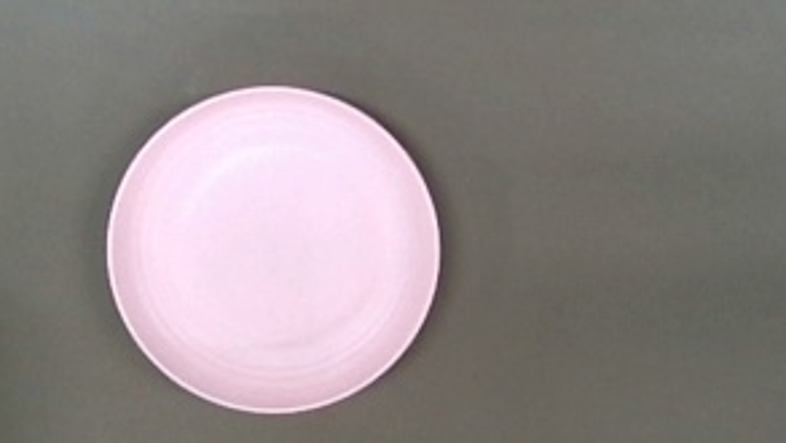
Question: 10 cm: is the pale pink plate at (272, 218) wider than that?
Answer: yes

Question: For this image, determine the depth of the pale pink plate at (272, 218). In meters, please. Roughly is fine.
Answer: Maybe 0.64 m.

